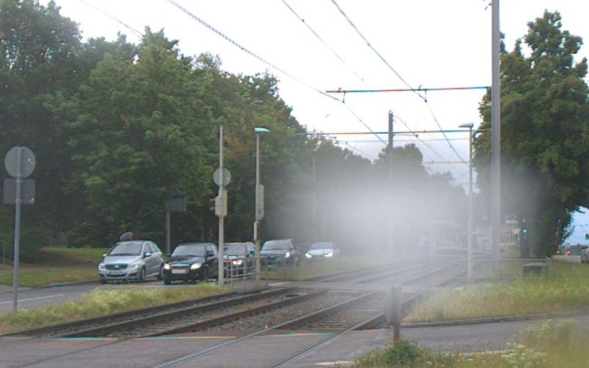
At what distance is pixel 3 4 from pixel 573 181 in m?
29.5

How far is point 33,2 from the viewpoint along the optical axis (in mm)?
58243

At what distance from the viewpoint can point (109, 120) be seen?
56936mm

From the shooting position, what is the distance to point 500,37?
55829mm

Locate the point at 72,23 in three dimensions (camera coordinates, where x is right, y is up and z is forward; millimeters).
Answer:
(-11346, 7790, 59073)

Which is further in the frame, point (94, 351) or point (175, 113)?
point (175, 113)

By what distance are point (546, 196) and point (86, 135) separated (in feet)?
78.0

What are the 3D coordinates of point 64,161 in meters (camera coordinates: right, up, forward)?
(-11.27, 1.06, 56.47)

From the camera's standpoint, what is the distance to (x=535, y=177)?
53.8m

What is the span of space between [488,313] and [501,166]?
31669 millimetres

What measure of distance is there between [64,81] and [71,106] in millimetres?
2671

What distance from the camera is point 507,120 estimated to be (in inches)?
2057

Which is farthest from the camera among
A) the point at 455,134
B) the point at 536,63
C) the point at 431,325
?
the point at 536,63

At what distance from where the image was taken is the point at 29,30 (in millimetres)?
57917

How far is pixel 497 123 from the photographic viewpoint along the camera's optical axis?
44.9 meters

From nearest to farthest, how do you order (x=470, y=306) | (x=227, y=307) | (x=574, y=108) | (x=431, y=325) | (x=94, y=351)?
(x=94, y=351) → (x=431, y=325) → (x=470, y=306) → (x=227, y=307) → (x=574, y=108)

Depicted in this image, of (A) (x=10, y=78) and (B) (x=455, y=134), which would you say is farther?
(A) (x=10, y=78)

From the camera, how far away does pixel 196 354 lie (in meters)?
16.6

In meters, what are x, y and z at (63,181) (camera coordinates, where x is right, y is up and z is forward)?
(-12.57, 0.13, 62.73)

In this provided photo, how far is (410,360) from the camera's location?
41.0ft

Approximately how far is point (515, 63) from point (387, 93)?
987 centimetres

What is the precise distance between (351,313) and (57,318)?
8639mm
